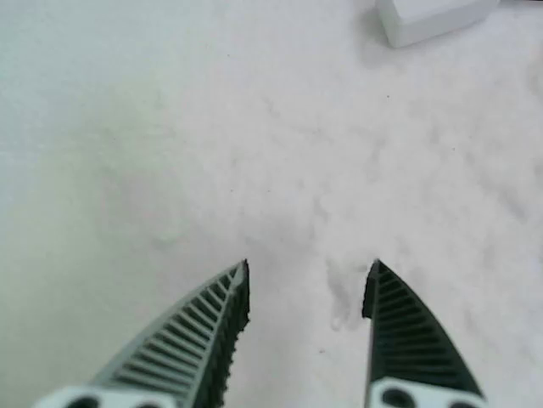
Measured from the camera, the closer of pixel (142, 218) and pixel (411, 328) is pixel (411, 328).
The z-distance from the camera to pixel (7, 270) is 202 mm.
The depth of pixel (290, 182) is 182 mm.
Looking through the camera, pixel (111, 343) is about 184 mm away.
